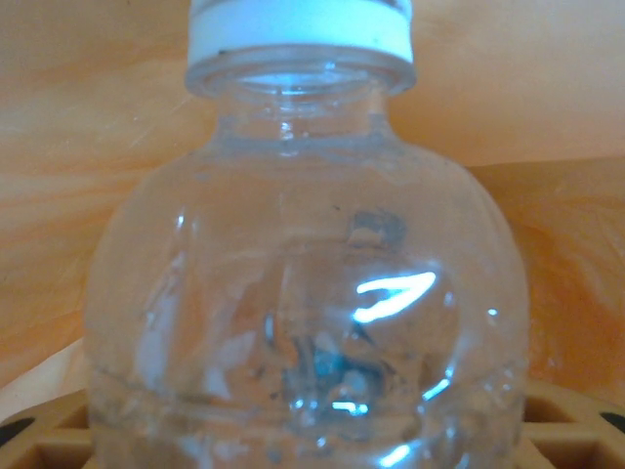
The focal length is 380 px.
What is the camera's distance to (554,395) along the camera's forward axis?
0.222 ft

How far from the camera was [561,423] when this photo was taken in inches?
2.30

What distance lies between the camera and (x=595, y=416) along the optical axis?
6.0 cm

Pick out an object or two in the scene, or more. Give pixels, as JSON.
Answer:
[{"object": "orange bag", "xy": [547, 88]}, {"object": "clear plastic bottle", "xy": [303, 292]}]
